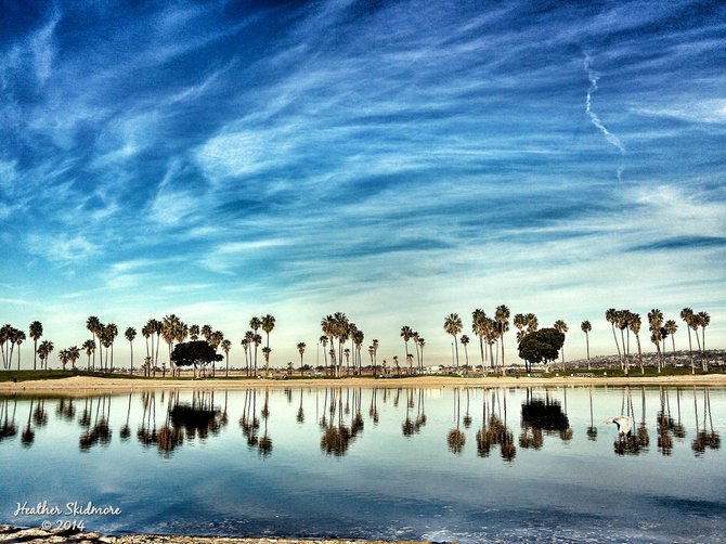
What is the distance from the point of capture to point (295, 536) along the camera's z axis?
19.4 m

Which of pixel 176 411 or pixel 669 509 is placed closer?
pixel 669 509

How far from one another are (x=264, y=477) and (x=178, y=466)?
6435mm

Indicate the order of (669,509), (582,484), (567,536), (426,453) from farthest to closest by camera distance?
(426,453) > (582,484) > (669,509) > (567,536)

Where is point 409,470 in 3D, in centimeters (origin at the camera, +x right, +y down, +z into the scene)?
(250, 1079, 3088)

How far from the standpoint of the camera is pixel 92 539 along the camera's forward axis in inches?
718

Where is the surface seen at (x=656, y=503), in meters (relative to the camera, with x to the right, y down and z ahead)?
(12.12, 9.57, 23.53)

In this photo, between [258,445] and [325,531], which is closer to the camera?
[325,531]

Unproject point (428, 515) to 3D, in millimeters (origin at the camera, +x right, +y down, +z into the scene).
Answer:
(2551, 9465, 22141)

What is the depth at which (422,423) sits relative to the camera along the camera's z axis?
54.6 meters

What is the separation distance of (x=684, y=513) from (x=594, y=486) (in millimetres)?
5163

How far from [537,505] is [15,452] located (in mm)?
33825

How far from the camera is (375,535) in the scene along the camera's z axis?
19375 millimetres

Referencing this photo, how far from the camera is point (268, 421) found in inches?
2287

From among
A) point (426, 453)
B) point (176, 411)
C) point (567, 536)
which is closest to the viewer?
point (567, 536)

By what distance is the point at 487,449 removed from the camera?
3800cm

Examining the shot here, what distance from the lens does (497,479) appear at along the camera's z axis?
28.3 m

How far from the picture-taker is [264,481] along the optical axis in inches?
1135

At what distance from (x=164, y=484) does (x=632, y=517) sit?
21.0 meters

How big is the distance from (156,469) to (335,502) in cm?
1300

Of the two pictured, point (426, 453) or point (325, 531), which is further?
point (426, 453)

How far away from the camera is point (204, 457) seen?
118 feet

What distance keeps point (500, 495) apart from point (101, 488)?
18.8 meters
